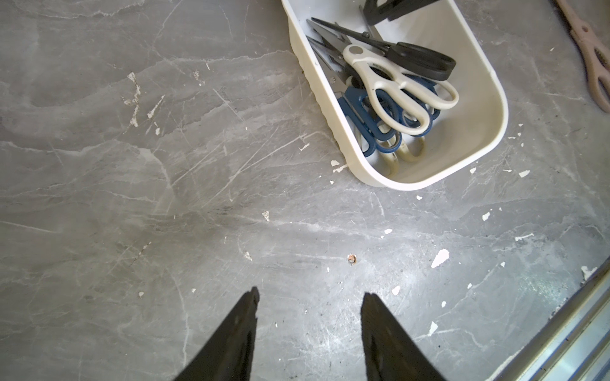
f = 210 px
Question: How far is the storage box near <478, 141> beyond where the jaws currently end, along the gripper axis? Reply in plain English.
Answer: Looking down the gripper's axis, the fingertips are behind the storage box near <478, 141> by 5.6 inches.

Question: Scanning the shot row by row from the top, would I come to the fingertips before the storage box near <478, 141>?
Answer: No.

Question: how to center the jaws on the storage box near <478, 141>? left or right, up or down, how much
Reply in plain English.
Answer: You point straight at the storage box near <478, 141> after moving 6.7 inches right and 1.2 inches up.

